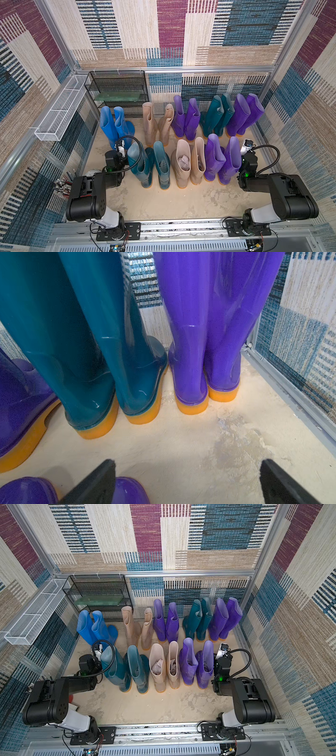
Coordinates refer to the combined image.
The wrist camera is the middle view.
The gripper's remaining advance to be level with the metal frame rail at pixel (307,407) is 184 millimeters.
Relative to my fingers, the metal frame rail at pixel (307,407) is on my right.
